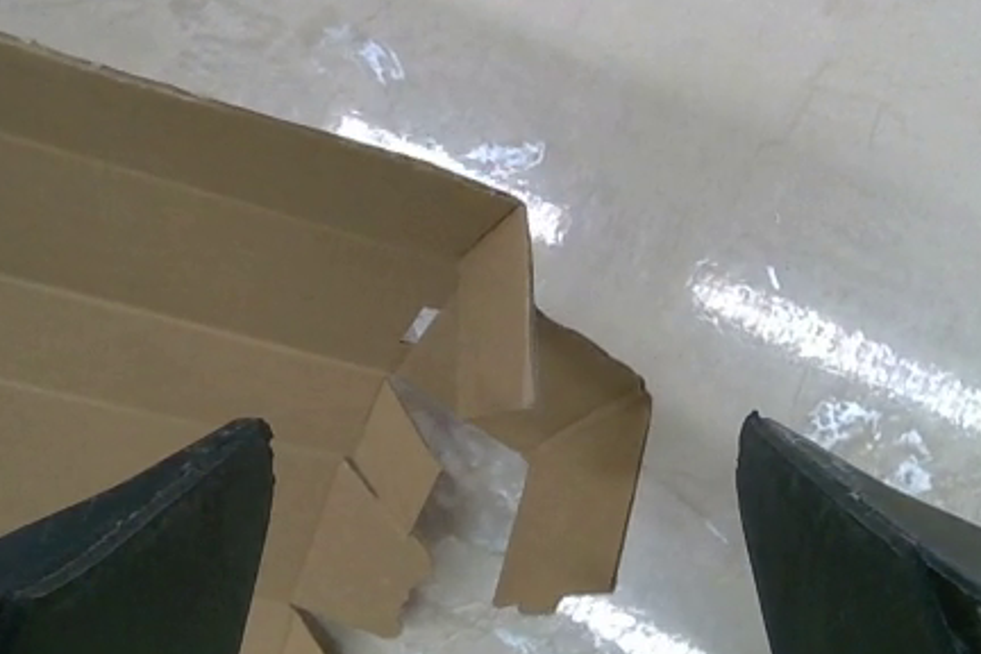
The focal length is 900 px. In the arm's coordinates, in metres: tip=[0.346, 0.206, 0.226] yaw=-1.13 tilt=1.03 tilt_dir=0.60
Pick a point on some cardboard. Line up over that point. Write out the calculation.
Cardboard: at (60, 264)
Where the gripper would land: (646, 443)
Offset right in the image ~ -0.149 m
Offset up in the image ~ 0.050 m
Image right, in the arm's axes = (cos(yaw), sin(yaw)) = (cos(-1.13), sin(-1.13)) = (0.427, -0.904)
Image up, in the arm's axes = (-sin(yaw), cos(yaw)) = (0.904, 0.427)
Move = offset right * image right + offset up * image up = -0.149 * (0.427, -0.904) + 0.050 * (0.904, 0.427) = (-0.018, 0.156) m
New position = tip + move = (0.346, 0.206) + (-0.018, 0.156) = (0.328, 0.362) m
Length of the move = sqrt((-0.018)**2 + 0.156**2) = 0.157 m
Lined up before the move (within 0.02 m)? 0.157 >= 0.02, so no
